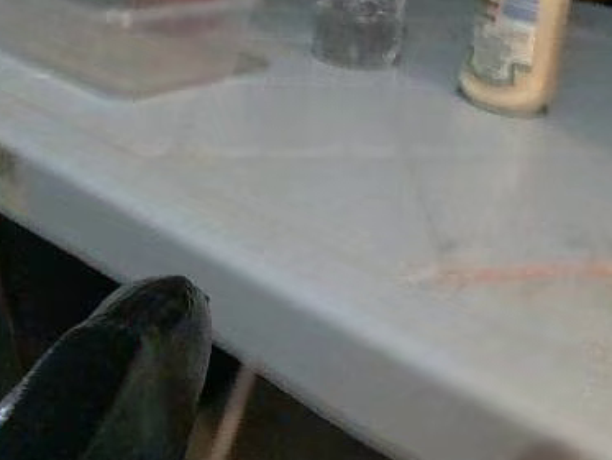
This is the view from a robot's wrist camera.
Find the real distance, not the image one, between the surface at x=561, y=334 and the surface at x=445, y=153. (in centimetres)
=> About 14.1 cm.
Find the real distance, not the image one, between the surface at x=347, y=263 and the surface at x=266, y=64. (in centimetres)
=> About 23.5 cm.
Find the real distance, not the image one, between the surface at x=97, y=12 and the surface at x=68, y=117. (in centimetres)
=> About 5.2 cm.
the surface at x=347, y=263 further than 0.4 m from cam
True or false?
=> False.
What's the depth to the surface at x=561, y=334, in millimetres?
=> About 196 mm.
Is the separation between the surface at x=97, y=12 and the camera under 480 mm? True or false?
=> True.
